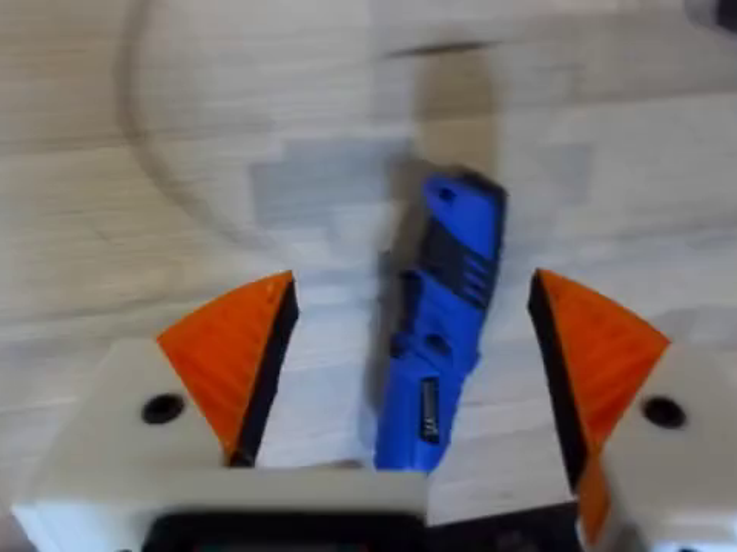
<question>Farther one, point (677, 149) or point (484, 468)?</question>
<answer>Point (484, 468).</answer>
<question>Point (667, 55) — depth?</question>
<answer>28.6 cm.</answer>
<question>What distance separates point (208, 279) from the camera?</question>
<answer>31.1 cm.</answer>
